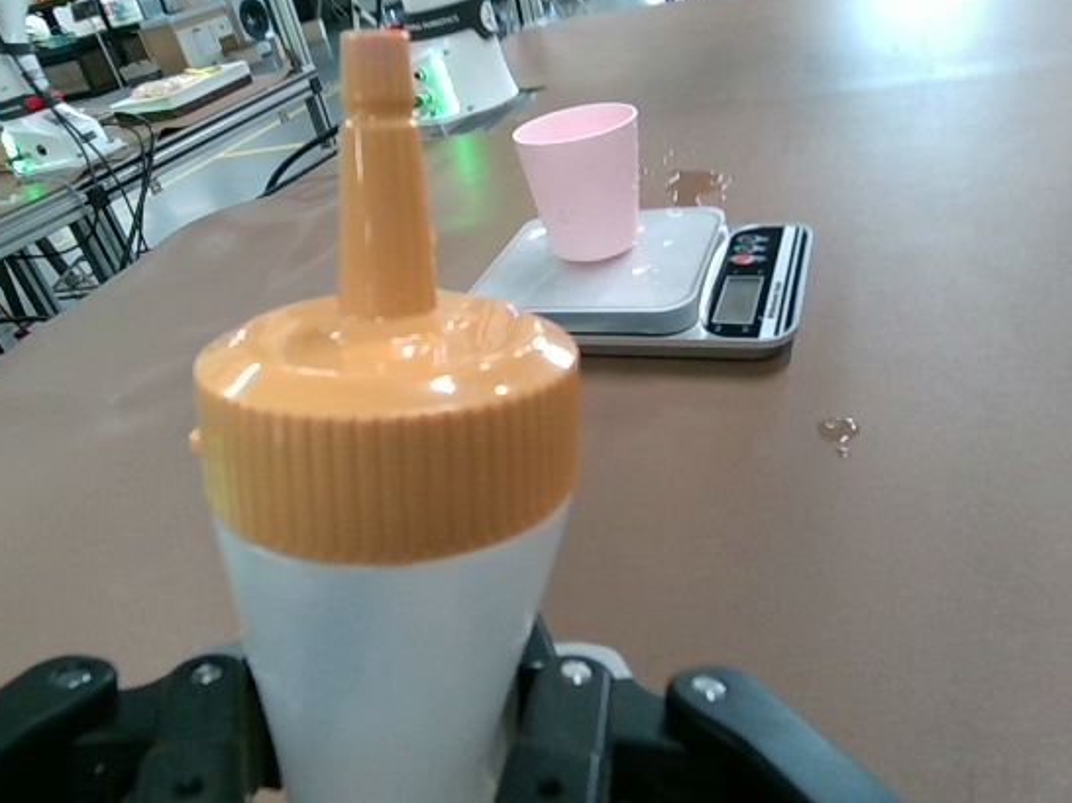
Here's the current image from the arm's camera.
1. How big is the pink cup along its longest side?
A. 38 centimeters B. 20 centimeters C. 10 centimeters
C.
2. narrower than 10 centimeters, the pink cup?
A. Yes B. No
A.
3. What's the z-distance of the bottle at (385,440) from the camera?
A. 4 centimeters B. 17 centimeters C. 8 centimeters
C.
